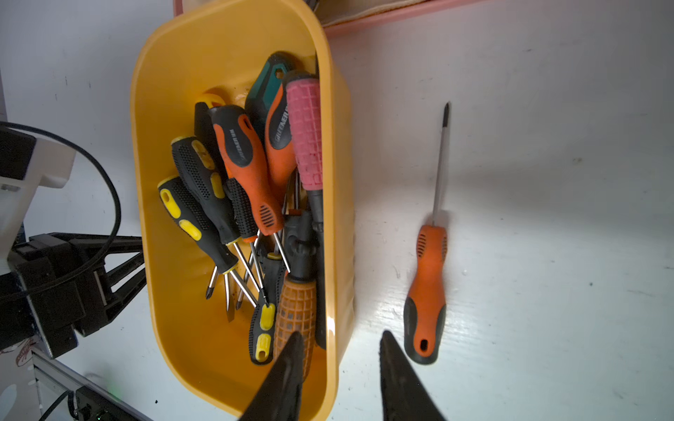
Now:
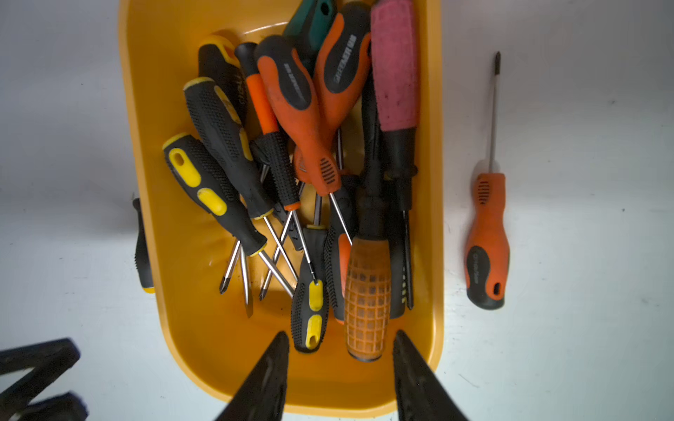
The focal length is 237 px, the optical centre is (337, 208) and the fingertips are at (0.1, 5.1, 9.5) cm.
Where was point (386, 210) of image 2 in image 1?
[313, 255]
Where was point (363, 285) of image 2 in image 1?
[289, 321]
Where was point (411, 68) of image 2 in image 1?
[315, 141]
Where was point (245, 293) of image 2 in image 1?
[226, 301]
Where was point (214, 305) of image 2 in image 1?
[200, 308]
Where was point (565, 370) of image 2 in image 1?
out of view
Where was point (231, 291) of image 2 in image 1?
[216, 297]
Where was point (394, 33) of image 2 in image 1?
[297, 112]
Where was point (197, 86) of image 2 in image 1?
[178, 142]
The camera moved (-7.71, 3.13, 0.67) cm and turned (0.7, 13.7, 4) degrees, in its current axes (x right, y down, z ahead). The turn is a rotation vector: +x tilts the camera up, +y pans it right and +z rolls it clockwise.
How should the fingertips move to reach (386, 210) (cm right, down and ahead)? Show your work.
Same point in image 1: (313, 255)
Lens distortion: small
Corrected for the turn = (313, 255) rotated by (-0.7, -13.7, -4) degrees = (257, 264)
Disparity in x = 257 − 386 = -129 px
Pixels from centre = 257 − 337 = -80 px
Depth = (focal length × move right − pixels from centre × move ahead) ÷ disparity = (237 × (-7.71) − (-80) × 0.67) ÷ (-129) = (-1827.27 − (-53.6)) ÷ (-129) = -1773.67 ÷ (-129) = 13.7 cm
Right of the camera = (x − centre x) × depth ÷ focal length = (386 − 337) × 13.7 ÷ 237 = 2.8 cm
Down from the camera = (y − centre y) × depth ÷ focal length = (210 − 208) × 13.7 ÷ 237 = 0.1 cm
From the fingertips = (right, down, depth) − fingertips = (2.8, 0.1, 13.7) − (0.1, 5.1, 9.5) = (2.7, -5.0, 4.2) cm
Is that point where the fingertips would close? no
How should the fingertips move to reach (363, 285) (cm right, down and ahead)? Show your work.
Same point in image 1: (289, 321)
Lens distortion: small
Corrected for the turn = (289, 321) rotated by (-0.7, -13.7, -4) degrees = (234, 339)
Disparity in x = 234 − 363 = -129 px
Pixels from centre = 234 − 337 = -103 px
Depth = (focal length × move right − pixels from centre × move ahead) ÷ disparity = (237 × (-7.71) − (-103) × 0.67) ÷ (-129) = (-1827.27 − (-69.01)) ÷ (-129) = -1758.26 ÷ (-129) = 13.6 cm
Right of the camera ≈ 1.5 cm
Down from the camera ≈ 4.2 cm
From the fingertips = (right, down, depth) − fingertips = (1.5, 4.2, 13.6) − (0.1, 5.1, 9.5) = (1.4, -0.9, 4.1) cm
Is that point where the fingertips would close? no
